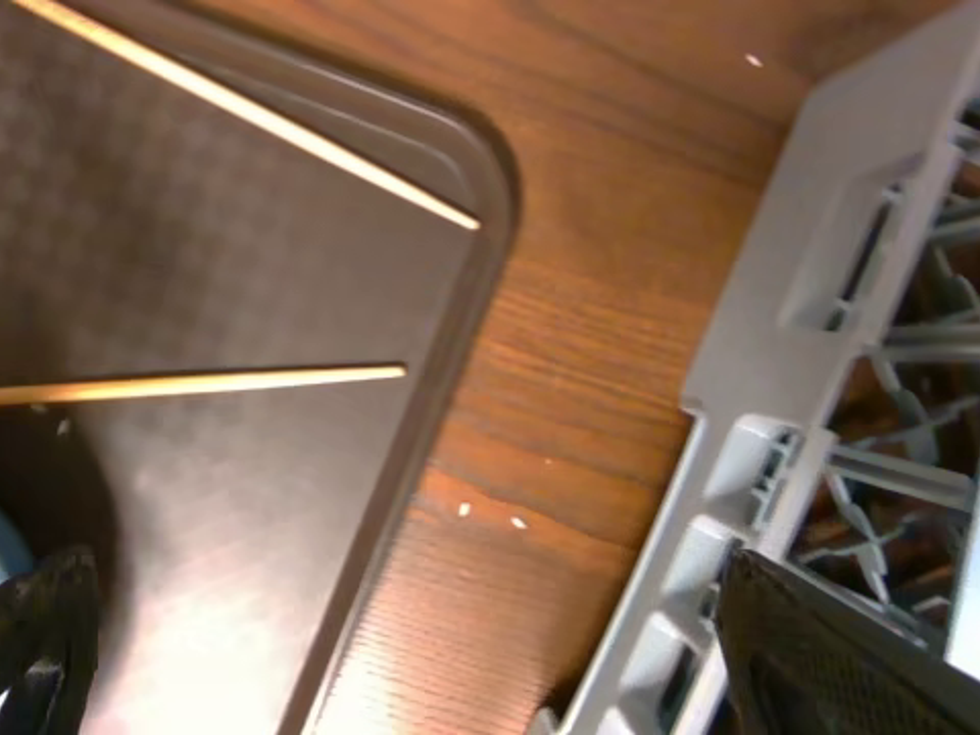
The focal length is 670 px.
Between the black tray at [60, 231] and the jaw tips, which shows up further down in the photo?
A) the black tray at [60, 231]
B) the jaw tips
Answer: B
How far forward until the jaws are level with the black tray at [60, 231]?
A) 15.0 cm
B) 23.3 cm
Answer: B
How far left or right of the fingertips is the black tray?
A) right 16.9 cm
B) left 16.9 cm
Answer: B
